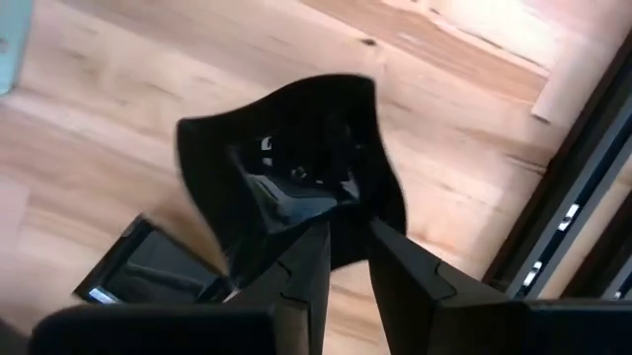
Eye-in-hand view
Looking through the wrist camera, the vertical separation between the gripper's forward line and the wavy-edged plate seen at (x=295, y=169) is 0.001 m up.
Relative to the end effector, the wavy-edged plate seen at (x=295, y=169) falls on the left.
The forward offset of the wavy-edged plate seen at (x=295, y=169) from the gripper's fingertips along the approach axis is 0.062 m.
